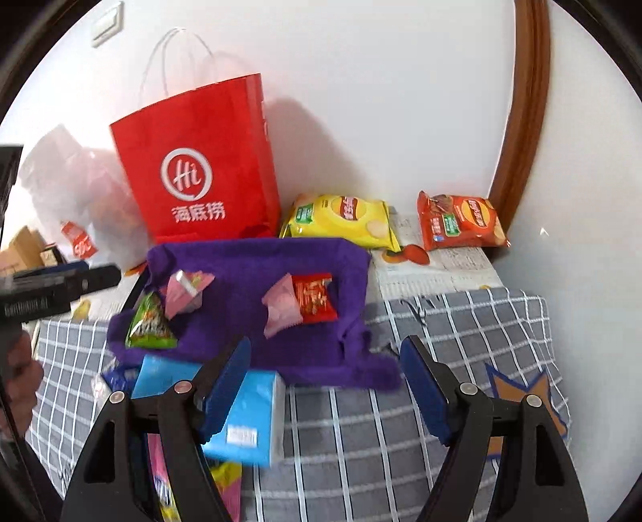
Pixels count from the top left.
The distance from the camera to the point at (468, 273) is 36.5 centimetres.
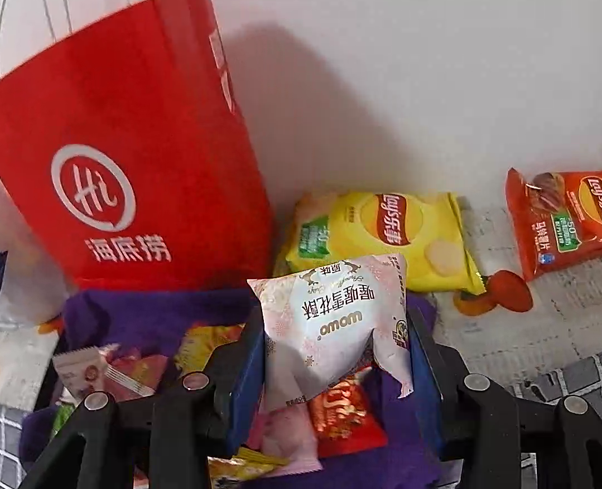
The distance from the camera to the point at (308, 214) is 32.7 centimetres.
